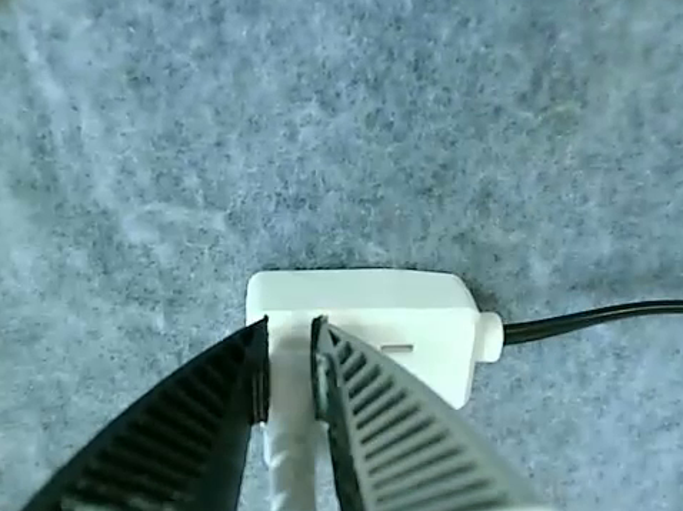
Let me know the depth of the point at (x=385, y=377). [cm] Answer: 10.9 centimetres
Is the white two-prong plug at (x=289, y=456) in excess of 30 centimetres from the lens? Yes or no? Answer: No
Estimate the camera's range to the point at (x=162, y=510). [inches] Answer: 3.3 inches
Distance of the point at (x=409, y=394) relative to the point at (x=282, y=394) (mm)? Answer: 40 millimetres
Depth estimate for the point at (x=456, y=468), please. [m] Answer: 0.091 metres
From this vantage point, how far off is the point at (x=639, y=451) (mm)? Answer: 199 millimetres
